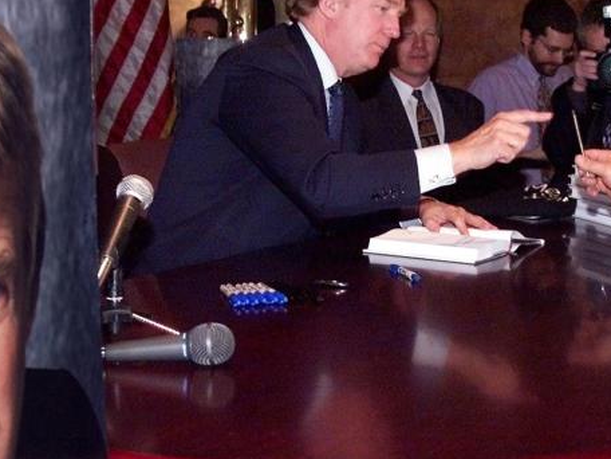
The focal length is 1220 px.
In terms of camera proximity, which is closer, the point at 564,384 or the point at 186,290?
the point at 564,384

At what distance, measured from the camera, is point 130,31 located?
5.39 m

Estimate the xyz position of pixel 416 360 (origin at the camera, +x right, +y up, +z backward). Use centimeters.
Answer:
(15, -17, -159)

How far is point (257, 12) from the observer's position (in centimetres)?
626

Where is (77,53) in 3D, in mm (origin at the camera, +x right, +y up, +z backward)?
(-184, 142, -1006)

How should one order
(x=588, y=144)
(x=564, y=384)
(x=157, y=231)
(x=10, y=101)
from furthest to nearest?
(x=588, y=144), (x=157, y=231), (x=564, y=384), (x=10, y=101)

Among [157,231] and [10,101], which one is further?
[157,231]

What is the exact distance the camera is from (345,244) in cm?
264

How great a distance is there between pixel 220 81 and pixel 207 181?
23 centimetres

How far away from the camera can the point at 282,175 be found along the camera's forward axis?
255 cm

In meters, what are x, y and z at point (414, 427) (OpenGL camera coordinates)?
(0.12, -0.21, -1.30)

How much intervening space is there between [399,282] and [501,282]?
19 centimetres

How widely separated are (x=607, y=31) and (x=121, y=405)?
311cm

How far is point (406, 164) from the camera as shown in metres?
2.52

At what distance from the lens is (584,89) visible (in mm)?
4655

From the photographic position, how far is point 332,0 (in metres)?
2.76

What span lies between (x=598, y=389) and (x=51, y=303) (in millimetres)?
740

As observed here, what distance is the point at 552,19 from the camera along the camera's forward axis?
5.40 m

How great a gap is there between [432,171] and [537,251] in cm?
30

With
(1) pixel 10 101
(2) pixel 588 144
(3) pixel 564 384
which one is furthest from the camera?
(2) pixel 588 144

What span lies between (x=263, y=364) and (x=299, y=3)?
4.62 feet

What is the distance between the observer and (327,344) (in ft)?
5.51

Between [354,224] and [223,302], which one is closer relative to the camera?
[223,302]
